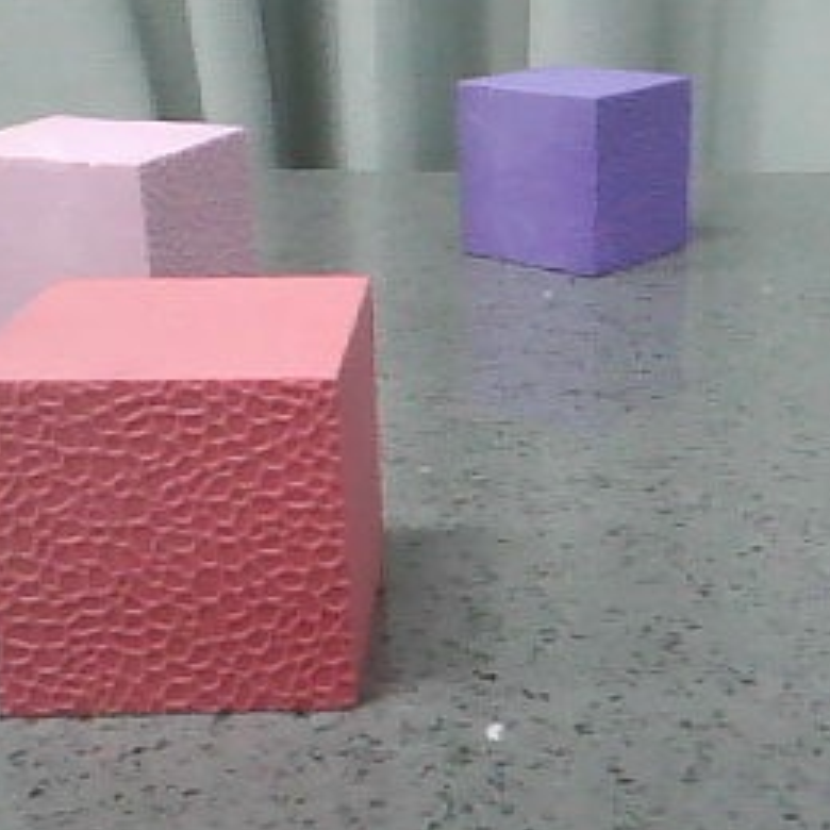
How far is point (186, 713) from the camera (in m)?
0.264
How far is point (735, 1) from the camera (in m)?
0.722
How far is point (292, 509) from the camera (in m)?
0.253
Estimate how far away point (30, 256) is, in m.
0.420
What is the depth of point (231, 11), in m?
0.684
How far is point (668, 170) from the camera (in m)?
0.549
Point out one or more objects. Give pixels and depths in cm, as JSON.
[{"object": "pink foam cube", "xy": [71, 199], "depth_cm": 41.0}, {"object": "dark purple foam cube", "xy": [585, 173], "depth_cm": 51.8}, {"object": "red textured foam cube", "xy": [177, 483], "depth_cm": 25.0}]
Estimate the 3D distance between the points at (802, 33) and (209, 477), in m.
0.520
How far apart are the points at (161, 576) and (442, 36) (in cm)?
53.1
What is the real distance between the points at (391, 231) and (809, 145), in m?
0.195
